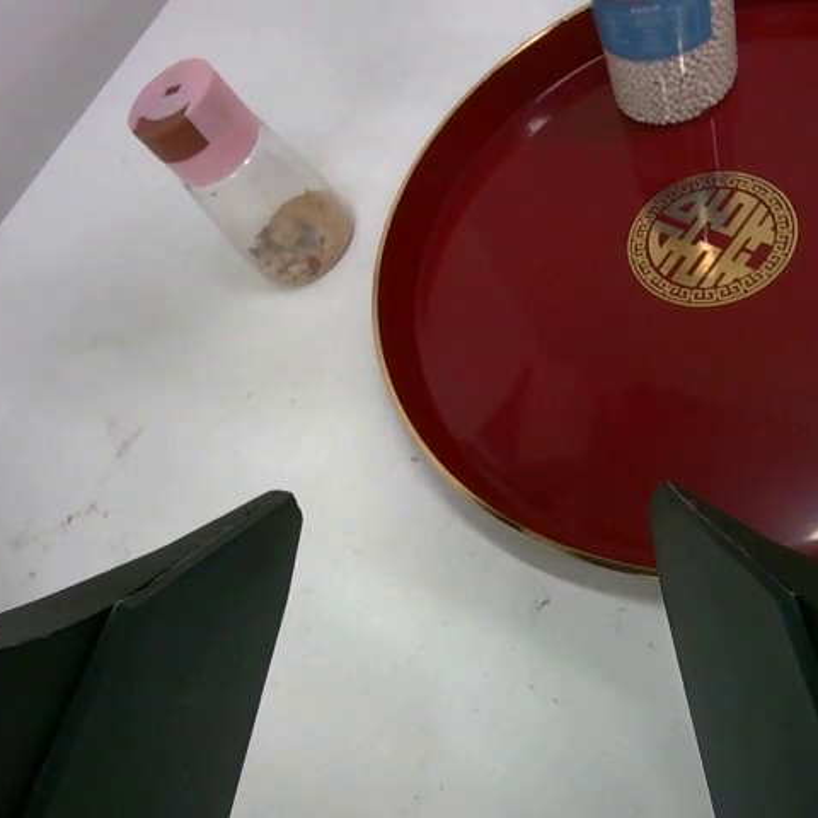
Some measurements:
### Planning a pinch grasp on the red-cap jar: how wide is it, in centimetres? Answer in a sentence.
I'd say 5.1 centimetres.

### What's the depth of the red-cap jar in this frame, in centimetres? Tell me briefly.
33.1 centimetres, roughly.

